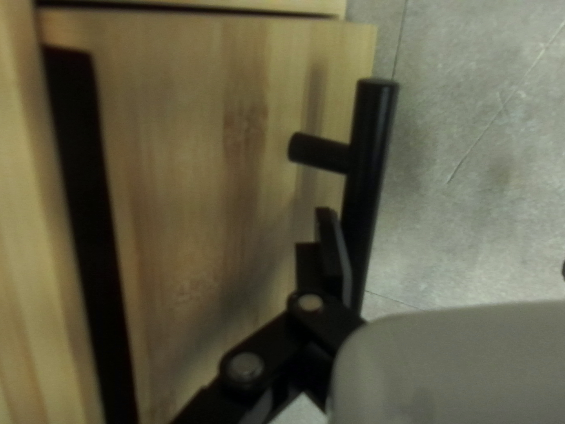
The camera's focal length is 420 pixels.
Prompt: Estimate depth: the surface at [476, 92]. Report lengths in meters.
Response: 0.182 m

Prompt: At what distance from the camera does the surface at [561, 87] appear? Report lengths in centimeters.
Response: 16.7 cm

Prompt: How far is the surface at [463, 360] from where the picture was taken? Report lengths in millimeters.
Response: 71 mm

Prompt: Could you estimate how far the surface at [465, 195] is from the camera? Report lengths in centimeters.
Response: 19.9 cm

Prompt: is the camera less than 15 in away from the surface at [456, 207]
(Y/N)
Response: Y

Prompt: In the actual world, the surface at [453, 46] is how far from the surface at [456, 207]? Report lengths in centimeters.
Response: 7.4 cm

